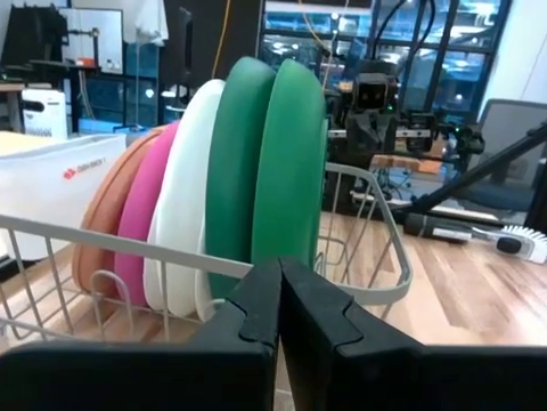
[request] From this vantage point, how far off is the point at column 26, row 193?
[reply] The depth is 324 millimetres.
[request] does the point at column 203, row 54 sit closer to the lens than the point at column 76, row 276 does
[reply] No
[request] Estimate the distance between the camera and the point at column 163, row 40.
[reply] Roughly 3957 millimetres.
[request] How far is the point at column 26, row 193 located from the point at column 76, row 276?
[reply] Estimated: 91 millimetres.
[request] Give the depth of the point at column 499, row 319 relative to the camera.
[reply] It's 502 millimetres away.
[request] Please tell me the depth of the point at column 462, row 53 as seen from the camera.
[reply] The point at column 462, row 53 sits about 3833 millimetres away.
